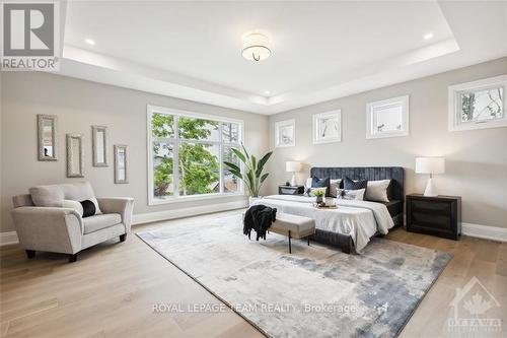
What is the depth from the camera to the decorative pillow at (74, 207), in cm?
337.3
